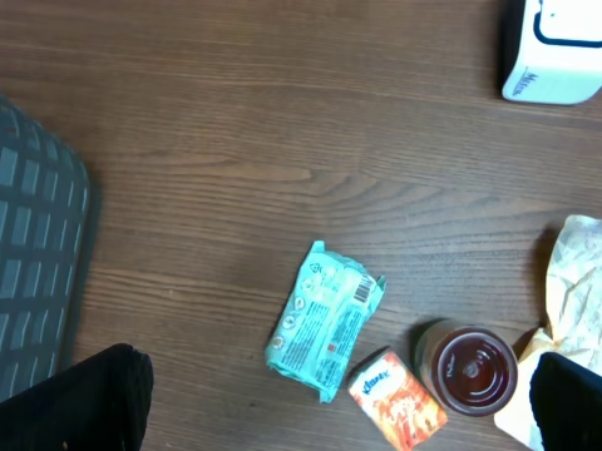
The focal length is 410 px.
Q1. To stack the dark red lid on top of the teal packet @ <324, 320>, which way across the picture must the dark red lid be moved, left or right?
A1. Left

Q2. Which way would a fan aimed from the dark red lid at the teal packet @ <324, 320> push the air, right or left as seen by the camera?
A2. Left

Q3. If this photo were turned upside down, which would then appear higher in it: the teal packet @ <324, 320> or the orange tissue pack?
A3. The orange tissue pack

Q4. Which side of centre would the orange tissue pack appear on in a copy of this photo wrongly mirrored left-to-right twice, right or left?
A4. Right

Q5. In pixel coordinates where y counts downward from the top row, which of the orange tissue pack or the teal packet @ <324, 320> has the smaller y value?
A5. The teal packet

